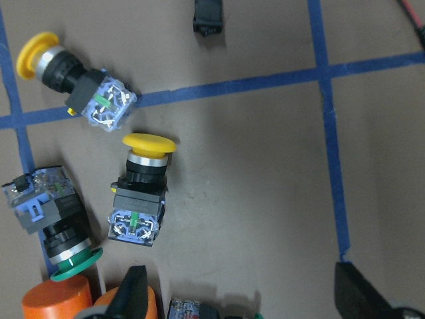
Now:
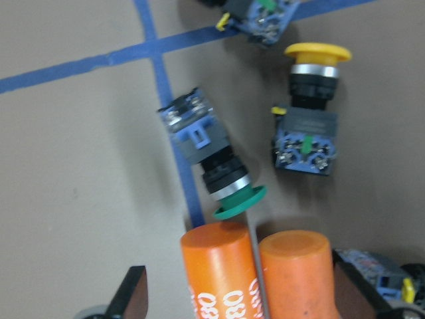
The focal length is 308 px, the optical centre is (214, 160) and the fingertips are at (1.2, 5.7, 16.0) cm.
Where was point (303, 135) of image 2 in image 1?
[130, 212]
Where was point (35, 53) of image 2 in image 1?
out of view
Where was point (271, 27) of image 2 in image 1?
[107, 121]
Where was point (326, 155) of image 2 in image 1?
[149, 229]
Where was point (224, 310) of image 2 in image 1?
out of view
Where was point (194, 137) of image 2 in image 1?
[32, 211]
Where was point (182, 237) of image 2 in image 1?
[24, 297]
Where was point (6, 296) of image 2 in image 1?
out of view
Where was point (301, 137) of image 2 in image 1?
[129, 214]
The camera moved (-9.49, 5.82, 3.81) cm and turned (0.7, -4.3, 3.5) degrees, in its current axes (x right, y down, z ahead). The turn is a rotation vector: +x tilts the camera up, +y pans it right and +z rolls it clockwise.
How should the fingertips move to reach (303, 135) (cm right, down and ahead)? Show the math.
Same point in image 1: (130, 212)
Lens distortion: small
Without the rotation = (130, 212) rotated by (-0.7, 4.3, -3.5) degrees = (158, 219)
Shift in x = 158 - 303 = -145 px
Pixels from centre = 158 - 214 = -56 px
Depth = (focal length × move right - pixels from centre × move ahead) / shift = (308 × (-9.49) - (-56) × 3.81) / (-145) = (-2922.92 - (-213.36)) / (-145) = -2709.56 / (-145) = 18.7 cm
Right of the camera = (x - centre x) × depth / focal length = (303 - 214) × 18.7 / 308 = 5.4 cm
Down from the camera = (y - centre y) × depth / focal length = (135 - 160) × 18.7 / 308 = -1.5 cm
From the fingertips = (right, down, depth) - fingertips = (5.4, -1.5, 18.7) - (1.2, 5.7, 16.0) = (4.2, -7.2, 2.7) cm
Would closing now pinch that exact spot? no
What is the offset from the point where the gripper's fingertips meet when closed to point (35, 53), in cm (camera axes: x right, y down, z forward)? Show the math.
Same point in image 1: out of view, so can't triangulate
Depth by eye ≈ 21.8 cm
Right of the camera = (x - centre x) × depth / focal length = (35 - 214) × 21.8 / 308 = -12.7 cm
Down from the camera = (y - centre y) × depth / focal length = (53 - 160) × 21.8 / 308 = -7.6 cm
From the fingertips = (right, down, depth) - fingertips = (-12.7, -7.6, 21.8) - (1.2, 5.7, 16.0) = (-13.9, -13.3, 5.8) cm
Would closing now pinch that exact spot? no
